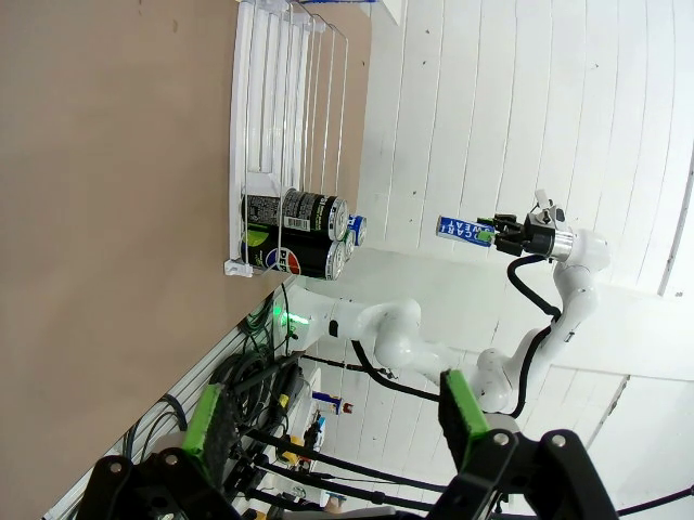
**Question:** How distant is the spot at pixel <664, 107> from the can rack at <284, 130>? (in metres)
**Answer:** 2.208

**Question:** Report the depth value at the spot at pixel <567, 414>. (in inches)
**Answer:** 88.9

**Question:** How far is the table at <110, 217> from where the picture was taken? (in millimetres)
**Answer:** 303

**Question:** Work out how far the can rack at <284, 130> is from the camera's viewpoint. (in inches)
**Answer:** 22.9

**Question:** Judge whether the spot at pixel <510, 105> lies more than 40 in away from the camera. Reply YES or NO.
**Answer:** YES

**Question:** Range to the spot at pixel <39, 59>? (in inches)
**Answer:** 7.4

